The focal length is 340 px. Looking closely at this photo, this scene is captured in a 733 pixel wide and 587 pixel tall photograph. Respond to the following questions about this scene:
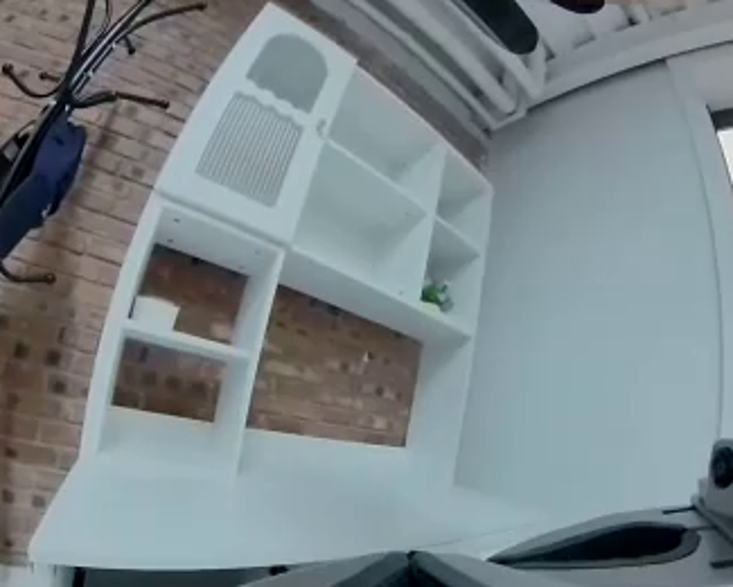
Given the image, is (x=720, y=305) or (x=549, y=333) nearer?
(x=720, y=305)

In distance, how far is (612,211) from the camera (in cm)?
125.0

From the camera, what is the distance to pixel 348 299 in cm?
105.9

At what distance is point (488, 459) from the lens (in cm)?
123.1

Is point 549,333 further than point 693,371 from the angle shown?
Yes

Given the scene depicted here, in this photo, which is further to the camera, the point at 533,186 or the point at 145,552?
the point at 533,186

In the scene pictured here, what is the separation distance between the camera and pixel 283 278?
1.013m

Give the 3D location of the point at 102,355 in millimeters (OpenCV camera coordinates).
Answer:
(-474, 85, 540)

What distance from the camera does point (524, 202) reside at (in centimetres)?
164.1

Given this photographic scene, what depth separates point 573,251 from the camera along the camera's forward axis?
1.322 m

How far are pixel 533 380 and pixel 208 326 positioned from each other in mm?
1175

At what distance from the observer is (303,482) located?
27.30 inches

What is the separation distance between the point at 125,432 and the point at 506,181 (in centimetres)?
195.2

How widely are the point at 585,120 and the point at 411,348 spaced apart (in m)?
1.460

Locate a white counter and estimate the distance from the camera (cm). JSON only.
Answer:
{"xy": [251, 509], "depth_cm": 45.3}

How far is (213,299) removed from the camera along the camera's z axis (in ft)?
3.206

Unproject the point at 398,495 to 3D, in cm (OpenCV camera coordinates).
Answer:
(6.9, 48.5, 72.7)

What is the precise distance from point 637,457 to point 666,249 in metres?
0.766
